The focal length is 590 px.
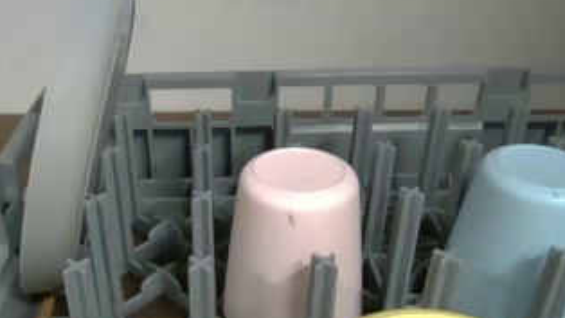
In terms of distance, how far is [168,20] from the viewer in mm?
582

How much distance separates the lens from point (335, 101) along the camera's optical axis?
0.485 meters

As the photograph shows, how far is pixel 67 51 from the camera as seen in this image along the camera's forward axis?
239 millimetres

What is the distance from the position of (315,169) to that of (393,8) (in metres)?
0.361

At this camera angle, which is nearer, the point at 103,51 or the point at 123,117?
the point at 103,51

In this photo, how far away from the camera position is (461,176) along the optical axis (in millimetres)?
439

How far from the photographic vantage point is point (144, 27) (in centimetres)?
58.3

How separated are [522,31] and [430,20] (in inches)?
3.80

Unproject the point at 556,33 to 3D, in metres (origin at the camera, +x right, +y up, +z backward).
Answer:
(0.277, 0.128, -0.627)

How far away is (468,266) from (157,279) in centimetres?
17.4

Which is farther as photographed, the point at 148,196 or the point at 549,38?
the point at 549,38

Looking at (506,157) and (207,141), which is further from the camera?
(207,141)

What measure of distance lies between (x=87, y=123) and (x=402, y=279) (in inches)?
7.47

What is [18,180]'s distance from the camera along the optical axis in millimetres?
309

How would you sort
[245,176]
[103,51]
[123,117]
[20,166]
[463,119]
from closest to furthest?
[103,51], [245,176], [20,166], [123,117], [463,119]

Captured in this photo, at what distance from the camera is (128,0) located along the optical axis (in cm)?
28.6

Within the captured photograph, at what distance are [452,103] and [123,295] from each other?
0.966ft

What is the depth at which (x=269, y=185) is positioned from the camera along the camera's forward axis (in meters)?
0.272

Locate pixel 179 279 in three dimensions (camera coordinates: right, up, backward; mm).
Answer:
(-64, -74, -353)

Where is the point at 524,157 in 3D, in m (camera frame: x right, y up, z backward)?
(0.119, 0.001, -0.304)

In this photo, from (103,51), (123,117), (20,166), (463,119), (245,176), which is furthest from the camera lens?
(463,119)

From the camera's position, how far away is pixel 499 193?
0.287 metres

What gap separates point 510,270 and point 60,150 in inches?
8.49
